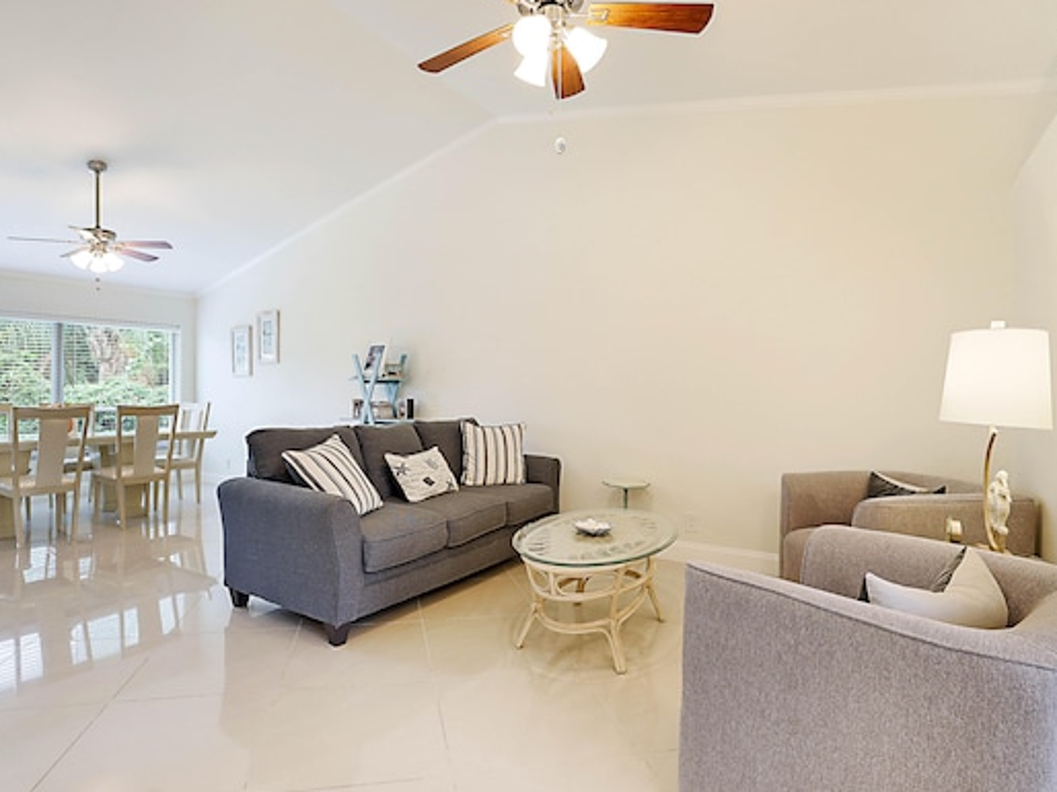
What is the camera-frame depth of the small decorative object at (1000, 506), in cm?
216.2
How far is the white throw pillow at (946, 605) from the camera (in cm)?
139.2
